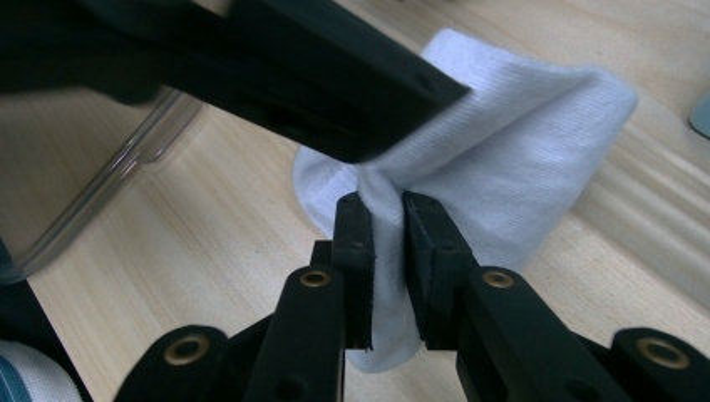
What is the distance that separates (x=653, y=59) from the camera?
13.0cm

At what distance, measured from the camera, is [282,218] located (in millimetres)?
151

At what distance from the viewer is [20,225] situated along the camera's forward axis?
0.180m

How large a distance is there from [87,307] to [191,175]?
76mm

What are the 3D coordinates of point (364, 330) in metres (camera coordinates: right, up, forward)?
(0.002, -0.027, 0.075)

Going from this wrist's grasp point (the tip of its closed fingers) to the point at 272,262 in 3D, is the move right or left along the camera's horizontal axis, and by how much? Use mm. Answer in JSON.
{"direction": "left", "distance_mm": 42}

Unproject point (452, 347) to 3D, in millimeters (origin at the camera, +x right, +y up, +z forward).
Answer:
(20, -30, 75)

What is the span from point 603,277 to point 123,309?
190 mm

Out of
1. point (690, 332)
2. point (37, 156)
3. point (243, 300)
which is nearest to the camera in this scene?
point (690, 332)

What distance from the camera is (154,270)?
0.524ft

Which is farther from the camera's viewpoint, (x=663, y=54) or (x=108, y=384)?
(x=108, y=384)

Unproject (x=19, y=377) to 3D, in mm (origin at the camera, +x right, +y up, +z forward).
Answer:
(-160, -85, 173)

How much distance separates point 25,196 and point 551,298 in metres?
0.244

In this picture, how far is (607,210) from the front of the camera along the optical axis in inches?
4.86

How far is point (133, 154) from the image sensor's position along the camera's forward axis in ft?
0.570

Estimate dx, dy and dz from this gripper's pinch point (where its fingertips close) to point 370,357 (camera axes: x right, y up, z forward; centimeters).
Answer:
(-0.4, -4.3, 0.2)

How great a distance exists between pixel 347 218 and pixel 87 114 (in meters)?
0.176

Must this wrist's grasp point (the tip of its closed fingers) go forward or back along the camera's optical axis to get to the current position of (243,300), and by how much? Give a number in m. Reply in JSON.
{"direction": "forward", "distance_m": 0.035}

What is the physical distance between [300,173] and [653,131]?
12.8 cm

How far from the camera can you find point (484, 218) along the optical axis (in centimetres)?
10.1

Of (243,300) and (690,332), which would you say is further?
(243,300)

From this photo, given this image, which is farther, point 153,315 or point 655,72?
point 153,315

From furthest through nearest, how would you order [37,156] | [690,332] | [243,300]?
1. [37,156]
2. [243,300]
3. [690,332]

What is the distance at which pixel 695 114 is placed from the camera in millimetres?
116

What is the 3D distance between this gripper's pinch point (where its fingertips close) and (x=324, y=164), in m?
0.036

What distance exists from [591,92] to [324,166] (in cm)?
8.5

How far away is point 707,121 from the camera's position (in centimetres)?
11.4
